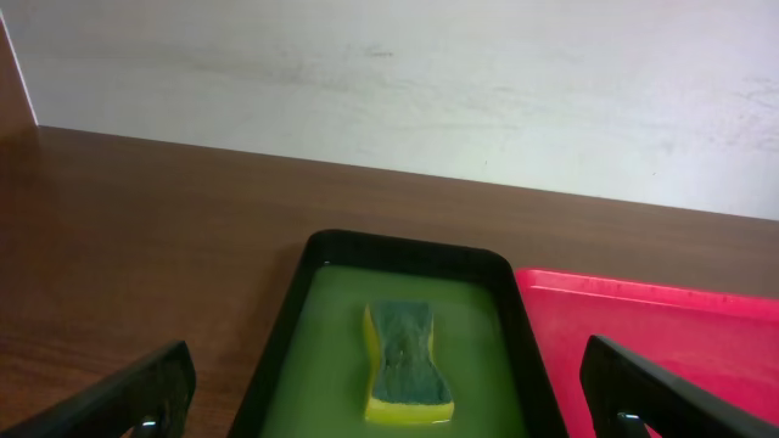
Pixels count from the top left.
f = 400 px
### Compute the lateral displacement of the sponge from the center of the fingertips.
right by 0.012 metres

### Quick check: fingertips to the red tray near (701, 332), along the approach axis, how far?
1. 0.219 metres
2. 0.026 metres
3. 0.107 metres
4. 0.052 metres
1.

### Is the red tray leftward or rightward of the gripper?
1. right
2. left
1.

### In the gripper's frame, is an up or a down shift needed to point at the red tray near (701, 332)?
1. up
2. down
2.

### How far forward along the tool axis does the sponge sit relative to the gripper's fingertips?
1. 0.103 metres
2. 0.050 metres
1.

